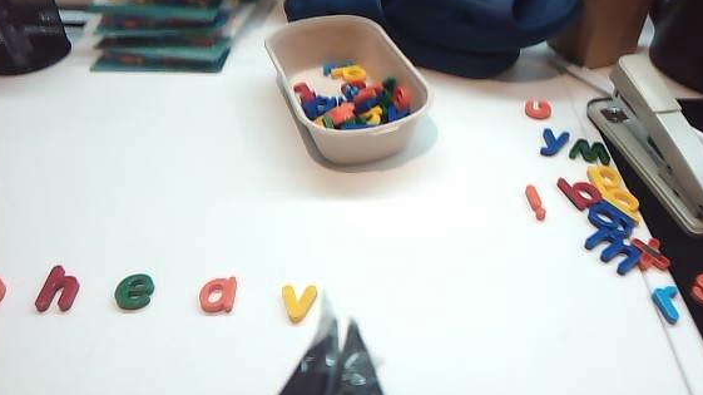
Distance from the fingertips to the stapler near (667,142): 40 cm.
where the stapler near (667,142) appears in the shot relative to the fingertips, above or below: Above.
